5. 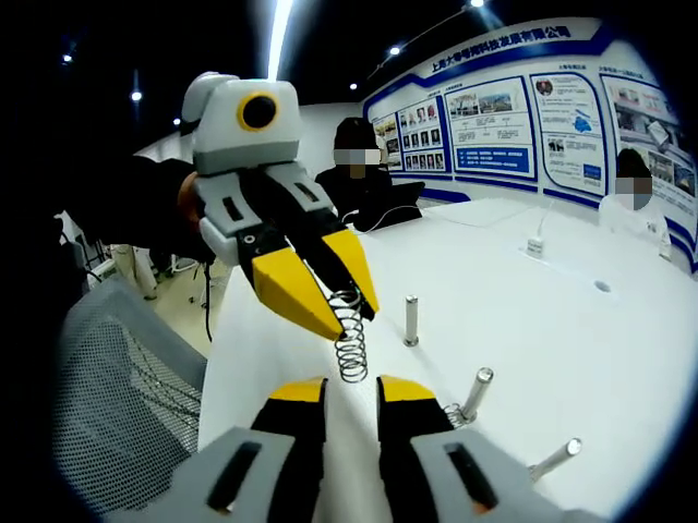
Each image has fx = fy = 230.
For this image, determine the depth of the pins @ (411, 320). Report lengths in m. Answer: It's about 0.216m away.
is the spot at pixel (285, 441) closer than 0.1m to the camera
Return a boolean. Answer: true
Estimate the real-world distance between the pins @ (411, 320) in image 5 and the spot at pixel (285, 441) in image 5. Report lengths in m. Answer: Close to 0.182m.
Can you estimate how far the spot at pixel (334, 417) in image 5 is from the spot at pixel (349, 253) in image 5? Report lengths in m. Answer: The distance is about 0.141m.
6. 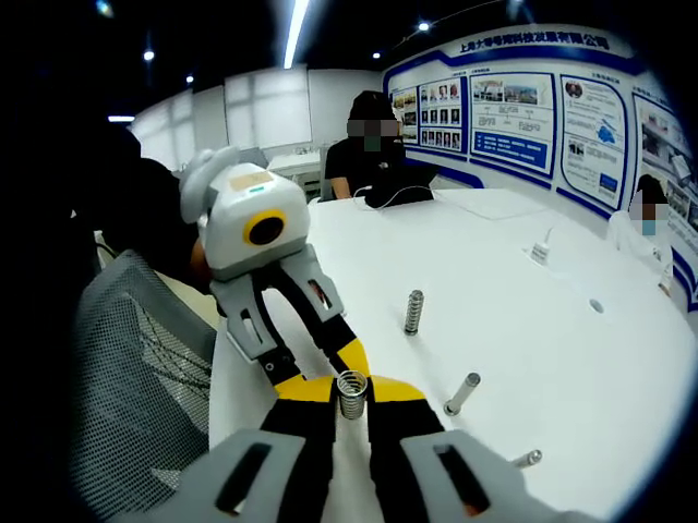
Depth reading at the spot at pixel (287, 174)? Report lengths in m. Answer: Roughly 1.826m.
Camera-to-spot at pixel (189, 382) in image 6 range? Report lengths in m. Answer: Around 0.190m.
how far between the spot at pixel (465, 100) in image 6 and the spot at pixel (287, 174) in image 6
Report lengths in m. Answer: ~2.328m
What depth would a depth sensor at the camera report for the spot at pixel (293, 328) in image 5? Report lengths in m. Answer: That's 0.283m.
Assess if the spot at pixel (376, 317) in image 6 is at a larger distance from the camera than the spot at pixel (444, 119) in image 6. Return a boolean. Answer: false
